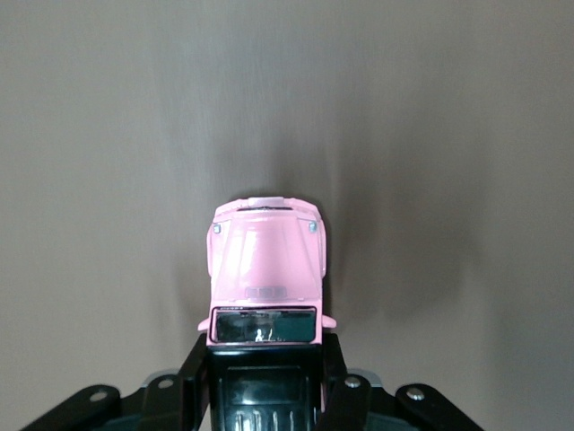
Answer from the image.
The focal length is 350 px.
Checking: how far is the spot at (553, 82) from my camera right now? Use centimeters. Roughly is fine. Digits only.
15
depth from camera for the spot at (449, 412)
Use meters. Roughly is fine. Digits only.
0.10
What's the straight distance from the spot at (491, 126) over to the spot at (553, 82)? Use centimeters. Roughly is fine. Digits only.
3
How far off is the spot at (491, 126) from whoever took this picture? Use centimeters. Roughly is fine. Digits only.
15
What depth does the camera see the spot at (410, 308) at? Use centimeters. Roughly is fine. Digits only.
17
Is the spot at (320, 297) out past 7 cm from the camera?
yes
